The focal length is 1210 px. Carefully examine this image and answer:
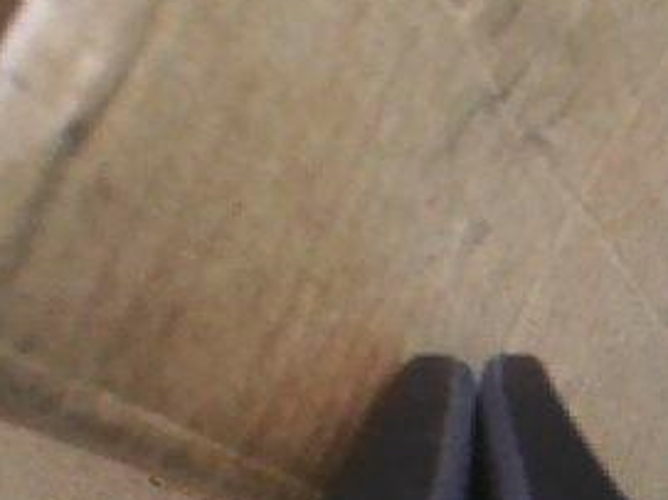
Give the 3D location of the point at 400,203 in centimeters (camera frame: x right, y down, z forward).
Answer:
(0.6, -0.4, 11.2)

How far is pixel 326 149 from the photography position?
0.10 meters

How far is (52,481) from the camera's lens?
277 mm

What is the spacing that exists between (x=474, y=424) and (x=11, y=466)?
0.20m

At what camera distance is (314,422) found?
0.12m

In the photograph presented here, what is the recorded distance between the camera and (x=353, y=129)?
0.10 meters

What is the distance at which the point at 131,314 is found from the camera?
9.1cm

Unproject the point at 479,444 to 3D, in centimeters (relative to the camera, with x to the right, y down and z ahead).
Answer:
(1.2, 1.6, 10.2)

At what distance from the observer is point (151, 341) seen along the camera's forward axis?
9.4 cm

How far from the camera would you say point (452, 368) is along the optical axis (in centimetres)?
11.5

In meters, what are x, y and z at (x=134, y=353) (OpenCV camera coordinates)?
(-0.015, 0.007, 0.093)

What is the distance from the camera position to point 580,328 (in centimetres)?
15.5

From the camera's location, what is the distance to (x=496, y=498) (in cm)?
9.5

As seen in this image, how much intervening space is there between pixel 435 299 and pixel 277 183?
0.03 meters
